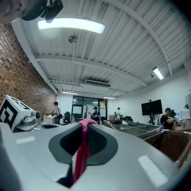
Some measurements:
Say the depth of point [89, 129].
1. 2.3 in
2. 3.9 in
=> 2
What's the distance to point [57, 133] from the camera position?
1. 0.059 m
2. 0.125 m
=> 1
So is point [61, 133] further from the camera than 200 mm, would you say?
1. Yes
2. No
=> 2
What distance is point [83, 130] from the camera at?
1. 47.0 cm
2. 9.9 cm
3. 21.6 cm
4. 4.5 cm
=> 2
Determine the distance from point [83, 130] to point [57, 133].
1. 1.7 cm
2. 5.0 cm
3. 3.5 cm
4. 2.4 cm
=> 2
